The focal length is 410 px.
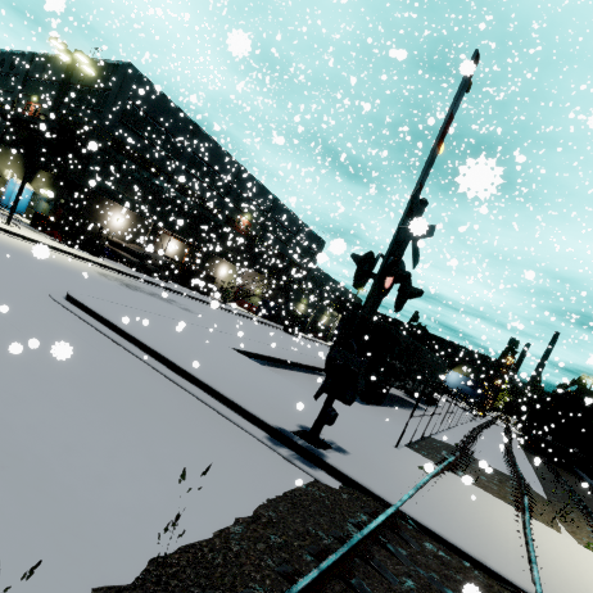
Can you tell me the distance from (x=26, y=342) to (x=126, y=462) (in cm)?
392

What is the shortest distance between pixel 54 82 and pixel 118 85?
10.3m

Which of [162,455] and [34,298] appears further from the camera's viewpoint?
[34,298]

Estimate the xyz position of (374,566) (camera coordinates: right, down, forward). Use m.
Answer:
(0.90, 3.14, 4.47)

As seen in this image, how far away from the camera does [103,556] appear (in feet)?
10.1

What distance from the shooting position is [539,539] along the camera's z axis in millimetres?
8253

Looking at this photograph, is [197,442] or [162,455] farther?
[197,442]

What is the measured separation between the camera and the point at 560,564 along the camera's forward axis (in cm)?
725

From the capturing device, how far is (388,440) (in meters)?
11.3

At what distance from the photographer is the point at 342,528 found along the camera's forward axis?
5102 millimetres

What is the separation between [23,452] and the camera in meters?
3.94

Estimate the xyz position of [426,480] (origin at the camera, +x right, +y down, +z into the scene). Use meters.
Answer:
(2.74, 3.91, 8.36)

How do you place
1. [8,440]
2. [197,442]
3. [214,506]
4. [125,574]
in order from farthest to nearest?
[197,442]
[214,506]
[8,440]
[125,574]

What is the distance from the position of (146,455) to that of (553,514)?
13.0m

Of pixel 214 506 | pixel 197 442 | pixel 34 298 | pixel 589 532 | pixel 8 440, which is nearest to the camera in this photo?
pixel 8 440

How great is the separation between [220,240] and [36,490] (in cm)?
4756

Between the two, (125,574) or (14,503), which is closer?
(125,574)

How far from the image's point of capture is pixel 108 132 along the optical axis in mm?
31763

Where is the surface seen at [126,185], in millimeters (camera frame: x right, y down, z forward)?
(-15385, -9776, 37874)

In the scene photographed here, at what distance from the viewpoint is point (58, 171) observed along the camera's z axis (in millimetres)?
34020

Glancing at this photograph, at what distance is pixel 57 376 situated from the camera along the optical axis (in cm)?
621

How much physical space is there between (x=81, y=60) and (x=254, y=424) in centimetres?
2470

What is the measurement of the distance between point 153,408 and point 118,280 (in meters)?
18.3
